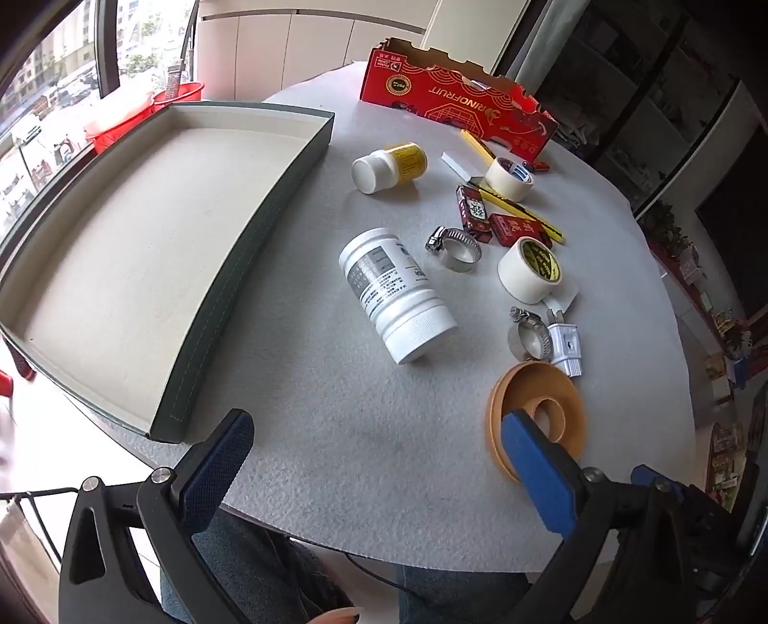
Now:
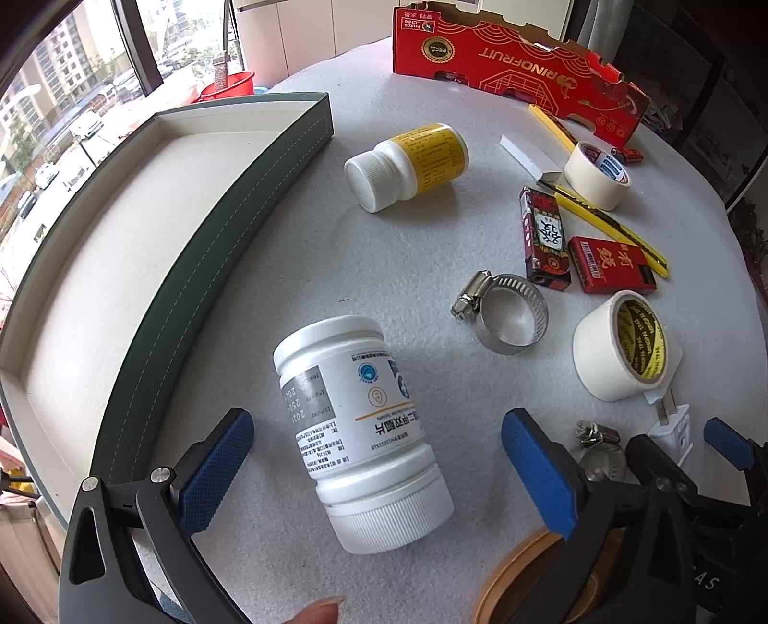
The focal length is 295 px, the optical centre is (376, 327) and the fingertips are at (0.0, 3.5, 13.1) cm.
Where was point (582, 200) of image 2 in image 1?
[498, 194]
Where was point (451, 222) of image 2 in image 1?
[416, 203]
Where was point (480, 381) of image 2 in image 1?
[448, 284]
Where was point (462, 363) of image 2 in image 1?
[436, 274]
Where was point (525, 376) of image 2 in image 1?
[473, 284]
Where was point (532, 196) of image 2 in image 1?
[464, 189]
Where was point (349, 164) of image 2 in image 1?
[358, 162]
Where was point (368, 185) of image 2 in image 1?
[373, 175]
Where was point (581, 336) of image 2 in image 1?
[502, 265]
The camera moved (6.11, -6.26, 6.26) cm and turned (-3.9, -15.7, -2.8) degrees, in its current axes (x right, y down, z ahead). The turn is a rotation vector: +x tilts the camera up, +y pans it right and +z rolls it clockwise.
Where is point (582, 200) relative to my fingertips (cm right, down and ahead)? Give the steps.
In image 1: (498, 194)
Lens distortion: significant, but it mostly cancels in the depth
With the camera's turn undone = (498, 194) rotated by (3.9, 15.7, 2.8) degrees = (624, 151)
Disparity in y = 151 − 200 = -49 px
Pixels from centre = 151 − 327 = -176 px
Depth = (focal length × move down − pixels from centre × move ahead) ÷ disparity = (295 × (-6.26) − (-176) × 6.26) ÷ (-49) = (-1846.7 − (-1101.76)) ÷ (-49) = -744.94 ÷ (-49) = 15.2 cm
Right of the camera ≈ 14.1 cm
Down from the camera ≈ -8.6 cm
From the fingertips = (right, down, depth) − fingertips = (14.1, -8.6, 15.2) − (0.0, 3.5, 13.1) = (14.1, -12.1, 2.1) cm
Is that point where the fingertips would close? no
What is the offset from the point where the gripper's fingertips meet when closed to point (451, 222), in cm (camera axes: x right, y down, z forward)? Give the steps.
In image 1: (416, 203)
Lens distortion: small
With the camera's turn undone = (416, 203) rotated by (3.9, 15.7, 2.8) degrees = (514, 171)
Disparity in x = 514 − 451 = 63 px
Pixels from centre = 514 − 376 = 138 px
Depth = (focal length × move right − pixels from centre × move ahead) ÷ disparity = (295 × 6.11 − 138 × 6.26) ÷ 63 = (1802.45 − 863.88) ÷ 63 = 938.57 ÷ 63 = 14.9 cm
Right of the camera ≈ 4.0 cm
Down from the camera ≈ -5.7 cm
From the fingertips = (right, down, depth) − fingertips = (4.0, -5.7, 14.9) − (0.0, 3.5, 13.1) = (4.0, -9.2, 1.8) cm
Is that point where the fingertips would close? no
